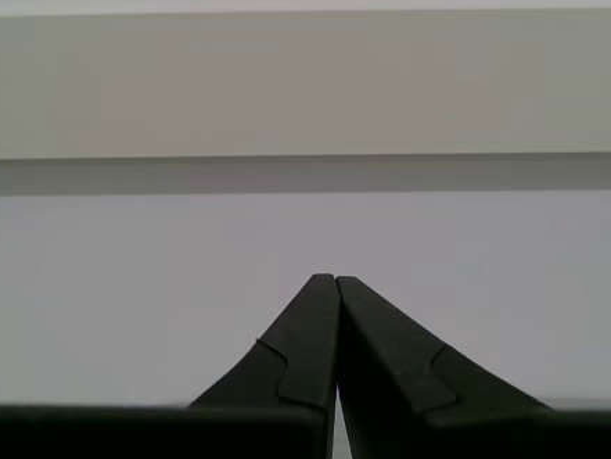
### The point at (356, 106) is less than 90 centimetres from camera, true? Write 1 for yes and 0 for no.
1

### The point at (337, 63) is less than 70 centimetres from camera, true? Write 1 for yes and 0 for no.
1

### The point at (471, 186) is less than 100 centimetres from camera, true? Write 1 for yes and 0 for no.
1

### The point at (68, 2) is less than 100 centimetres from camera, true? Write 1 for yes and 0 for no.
1

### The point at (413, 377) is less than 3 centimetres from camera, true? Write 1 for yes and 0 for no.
0

